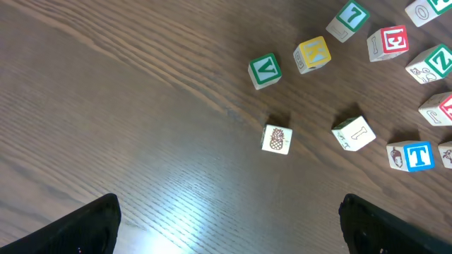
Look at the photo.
Does aligning the hand with the pineapple block @ column 276, row 138 involve moving right?
A: Yes
B: No
=> A
How far is the pineapple block @ column 276, row 138 from me, looking through this camera?
A: 26cm
B: 7cm
C: 4cm
D: 14cm
=> A
